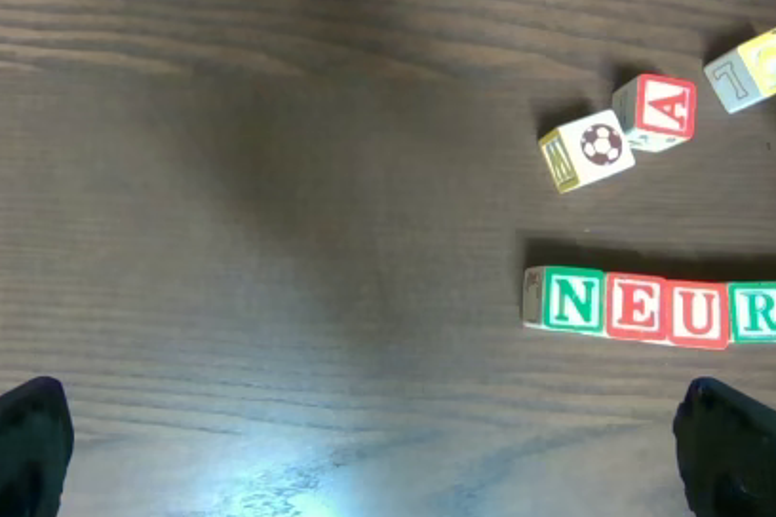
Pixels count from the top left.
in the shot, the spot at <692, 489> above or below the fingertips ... Below
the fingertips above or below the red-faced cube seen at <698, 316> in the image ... Below
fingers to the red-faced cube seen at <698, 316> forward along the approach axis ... 0.163 metres
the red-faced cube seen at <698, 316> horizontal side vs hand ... Right
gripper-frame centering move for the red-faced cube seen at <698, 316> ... Right 0.155 metres, then down 0.105 metres
